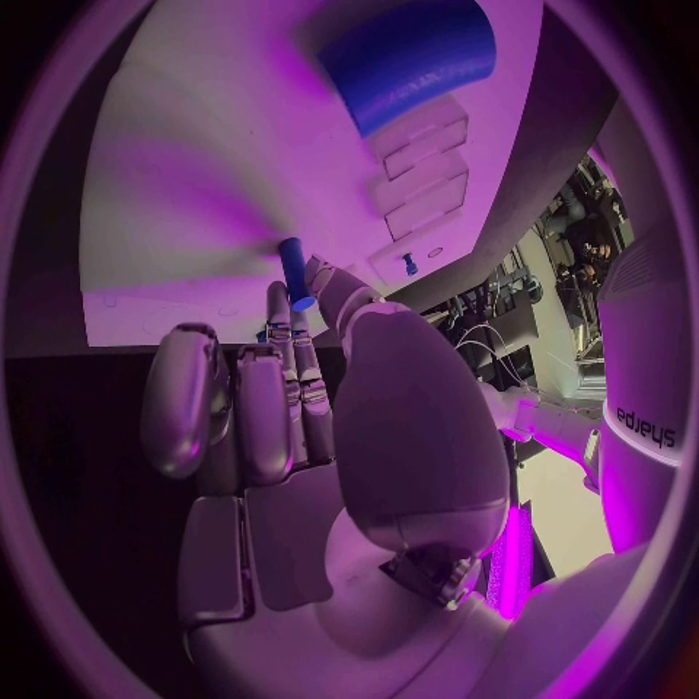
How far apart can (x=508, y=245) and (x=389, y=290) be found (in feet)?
1.063

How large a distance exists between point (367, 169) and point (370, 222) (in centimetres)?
5.0

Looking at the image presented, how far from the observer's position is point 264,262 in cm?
15.2

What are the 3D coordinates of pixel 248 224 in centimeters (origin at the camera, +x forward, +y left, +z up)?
(11.1, 6.4, 6.6)

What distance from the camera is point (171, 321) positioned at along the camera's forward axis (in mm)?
154

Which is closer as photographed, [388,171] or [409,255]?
[388,171]

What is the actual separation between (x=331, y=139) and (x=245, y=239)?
0.260 feet

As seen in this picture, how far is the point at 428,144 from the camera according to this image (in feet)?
0.275

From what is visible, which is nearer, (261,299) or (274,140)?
(274,140)

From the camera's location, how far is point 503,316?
1.221 meters

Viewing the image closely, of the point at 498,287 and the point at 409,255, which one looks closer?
the point at 409,255

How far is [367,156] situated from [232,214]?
8.8cm

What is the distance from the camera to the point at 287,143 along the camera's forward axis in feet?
0.248

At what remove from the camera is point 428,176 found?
104 mm

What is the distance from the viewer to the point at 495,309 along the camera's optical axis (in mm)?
1261

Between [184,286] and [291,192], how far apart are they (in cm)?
10.6

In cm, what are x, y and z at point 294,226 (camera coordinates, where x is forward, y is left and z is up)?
(13.1, 3.6, 7.2)

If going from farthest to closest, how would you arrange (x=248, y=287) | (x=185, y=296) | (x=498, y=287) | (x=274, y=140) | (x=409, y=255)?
1. (x=498, y=287)
2. (x=409, y=255)
3. (x=248, y=287)
4. (x=185, y=296)
5. (x=274, y=140)

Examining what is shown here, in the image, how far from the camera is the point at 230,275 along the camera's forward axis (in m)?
0.146

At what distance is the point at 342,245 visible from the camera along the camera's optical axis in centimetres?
17.3

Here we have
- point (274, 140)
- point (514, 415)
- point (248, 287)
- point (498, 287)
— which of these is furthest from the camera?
point (498, 287)

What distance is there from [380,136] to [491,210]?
209 millimetres

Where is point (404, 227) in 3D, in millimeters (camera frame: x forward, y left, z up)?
(143, -48, 79)
